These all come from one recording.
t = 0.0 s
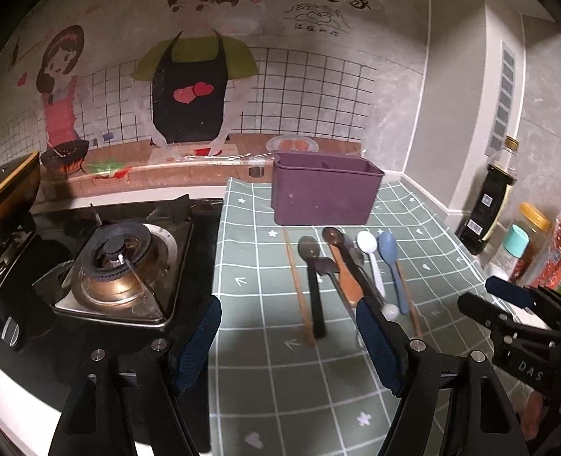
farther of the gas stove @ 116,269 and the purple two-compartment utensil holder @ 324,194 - the purple two-compartment utensil holder
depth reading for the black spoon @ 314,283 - 28.6 centimeters
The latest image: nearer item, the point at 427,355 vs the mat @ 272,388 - the point at 427,355
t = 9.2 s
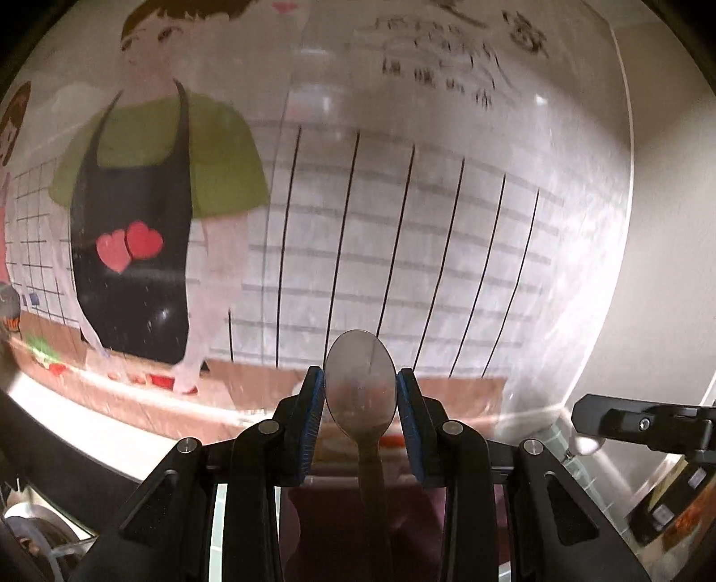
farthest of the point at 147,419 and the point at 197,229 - the point at 147,419
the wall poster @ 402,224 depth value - 19.5 centimeters
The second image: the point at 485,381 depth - 26.2 centimeters
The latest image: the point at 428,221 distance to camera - 19.6 centimeters
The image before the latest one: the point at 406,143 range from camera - 51.2 centimeters
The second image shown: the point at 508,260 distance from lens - 21.5 centimeters
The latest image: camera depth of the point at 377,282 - 20.9 centimeters
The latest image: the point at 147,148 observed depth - 14.4 centimeters
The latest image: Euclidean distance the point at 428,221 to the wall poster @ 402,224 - 2.0 centimeters
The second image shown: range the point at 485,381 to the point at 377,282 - 16.5 centimeters
